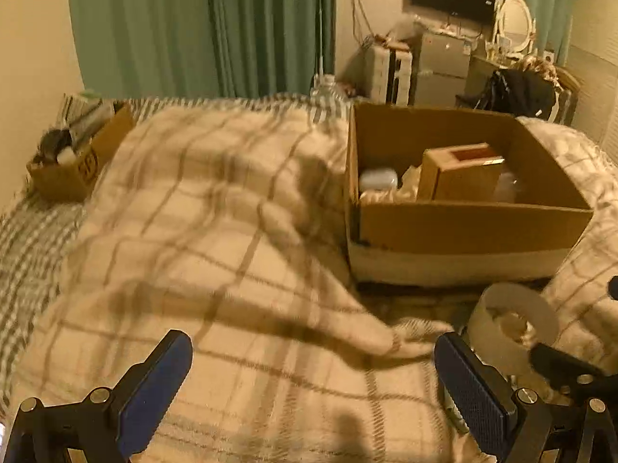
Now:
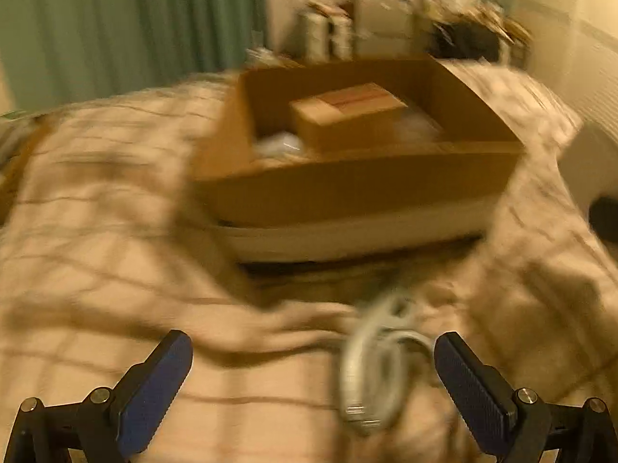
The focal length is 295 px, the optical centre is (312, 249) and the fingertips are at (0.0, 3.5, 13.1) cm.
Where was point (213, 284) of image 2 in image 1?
[352, 296]
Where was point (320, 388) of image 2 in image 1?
[433, 392]
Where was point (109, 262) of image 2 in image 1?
[242, 261]
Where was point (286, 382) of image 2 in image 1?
[412, 384]
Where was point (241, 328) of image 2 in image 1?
[387, 337]
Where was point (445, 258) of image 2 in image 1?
[518, 295]
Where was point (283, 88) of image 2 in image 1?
[390, 127]
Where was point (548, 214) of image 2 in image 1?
[599, 266]
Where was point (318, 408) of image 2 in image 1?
[434, 407]
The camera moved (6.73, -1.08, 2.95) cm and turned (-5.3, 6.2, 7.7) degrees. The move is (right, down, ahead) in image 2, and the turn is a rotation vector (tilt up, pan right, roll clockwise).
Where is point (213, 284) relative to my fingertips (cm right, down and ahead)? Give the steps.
Same point in image 1: (352, 296)
Lens distortion: small
Without the rotation = (352, 296) rotated by (5.3, -6.2, -7.7) degrees = (324, 265)
Shift in x = 324 - 213 = 111 px
Pixels from centre = 324 - 312 = 12 px
Depth = (focal length × move right - pixels from centre × move ahead) / shift = (295 × 6.73 - 12 × 2.95) / 111 = (1985.35 - 35.4) / 111 = 1949.95 / 111 = 17.6 cm
Right of the camera ≈ -6.2 cm
Down from the camera ≈ 2.2 cm
From the fingertips = (right, down, depth) - fingertips = (-6.2, 2.2, 17.6) - (0.0, 3.5, 13.1) = (-6.2, -1.3, 4.5) cm
If I closed now, would that point be between the fingertips? no
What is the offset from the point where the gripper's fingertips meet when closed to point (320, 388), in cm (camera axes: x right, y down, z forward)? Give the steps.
Same point in image 1: (433, 392)
Lens distortion: too large to triangulate
Depth ≈ 15.4 cm
Right of the camera ≈ 0.4 cm
Down from the camera ≈ 7.9 cm
From the fingertips = (right, down, depth) - fingertips = (0.4, 7.9, 15.4) - (0.0, 3.5, 13.1) = (0.4, 4.4, 2.3) cm
If I closed now, would that point be between the fingertips? no
